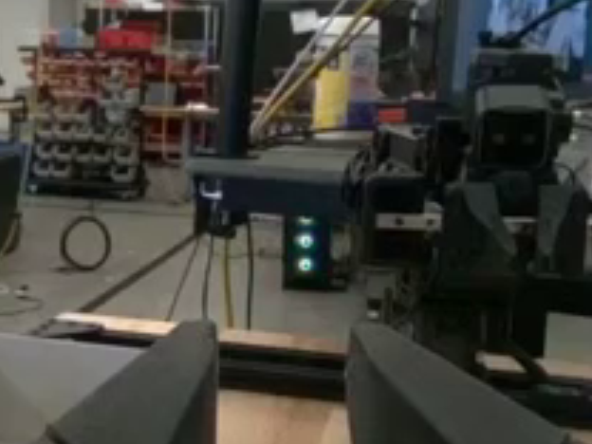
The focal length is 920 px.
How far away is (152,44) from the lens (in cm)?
556.2

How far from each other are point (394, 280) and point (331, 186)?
14.50 inches

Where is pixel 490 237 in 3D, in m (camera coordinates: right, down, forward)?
(0.113, 0.009, 0.562)

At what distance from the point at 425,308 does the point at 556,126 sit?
8.37 inches

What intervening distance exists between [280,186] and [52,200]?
4761mm

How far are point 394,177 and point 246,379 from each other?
0.874 ft

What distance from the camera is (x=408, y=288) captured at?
0.77 metres

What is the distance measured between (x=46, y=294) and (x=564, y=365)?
3434 millimetres

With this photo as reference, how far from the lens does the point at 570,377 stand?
0.81 m

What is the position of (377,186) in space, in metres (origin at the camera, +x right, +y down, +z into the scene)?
(0.050, -0.023, 0.607)

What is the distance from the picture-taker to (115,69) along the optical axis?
550.0cm

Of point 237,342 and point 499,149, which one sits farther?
point 237,342

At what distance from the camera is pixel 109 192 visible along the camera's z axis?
565.1 cm

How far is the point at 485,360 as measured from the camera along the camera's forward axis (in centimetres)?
86.4

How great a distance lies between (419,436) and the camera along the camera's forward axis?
0.08 meters

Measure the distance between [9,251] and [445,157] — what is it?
4.29m

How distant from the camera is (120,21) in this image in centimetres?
562.4

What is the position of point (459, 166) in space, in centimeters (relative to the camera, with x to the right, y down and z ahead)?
(12.1, -4.2, 71.8)

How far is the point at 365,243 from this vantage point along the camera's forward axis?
2.024 ft
